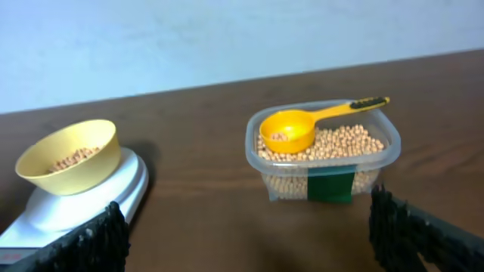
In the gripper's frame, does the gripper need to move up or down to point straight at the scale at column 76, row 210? down
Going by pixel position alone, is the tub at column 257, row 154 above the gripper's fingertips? yep
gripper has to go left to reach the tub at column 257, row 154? nope
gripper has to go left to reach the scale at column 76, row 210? yep
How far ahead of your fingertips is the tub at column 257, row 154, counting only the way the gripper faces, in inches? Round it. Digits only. 7
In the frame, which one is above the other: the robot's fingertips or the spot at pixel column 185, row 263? the robot's fingertips
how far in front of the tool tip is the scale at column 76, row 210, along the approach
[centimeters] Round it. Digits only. 15
